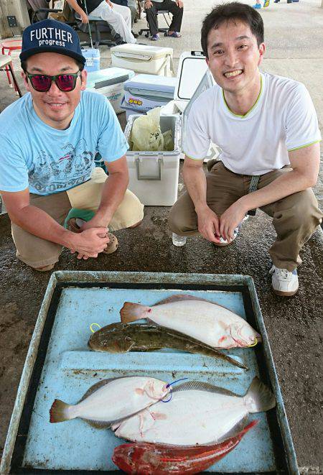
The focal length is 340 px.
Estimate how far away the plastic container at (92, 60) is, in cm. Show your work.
Edge pixels: (91, 47), (91, 72)
Actual size ≈ 31.8 cm
Apparent size = 72 - 47 = 25 px
Depth = focal length * actual size / apparent size = 340 * 31.8 / 25 = 432.5 cm
